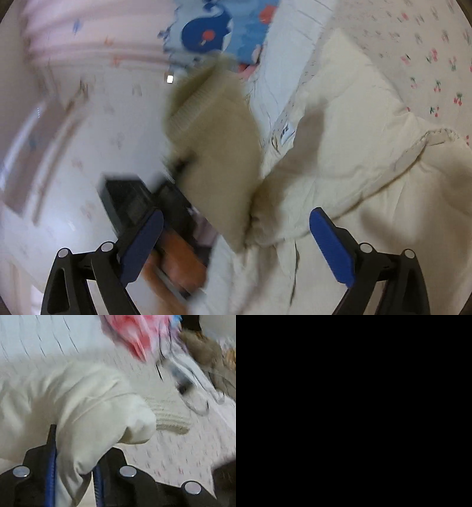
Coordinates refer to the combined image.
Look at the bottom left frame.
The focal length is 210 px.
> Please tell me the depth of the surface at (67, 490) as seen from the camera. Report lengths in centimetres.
~9.0 cm.
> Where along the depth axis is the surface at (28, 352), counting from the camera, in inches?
~18.2 in.
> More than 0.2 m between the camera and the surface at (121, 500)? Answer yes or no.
No.
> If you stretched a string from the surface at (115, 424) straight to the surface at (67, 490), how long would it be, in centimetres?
~4.0 cm.
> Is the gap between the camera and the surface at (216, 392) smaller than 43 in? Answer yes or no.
Yes.
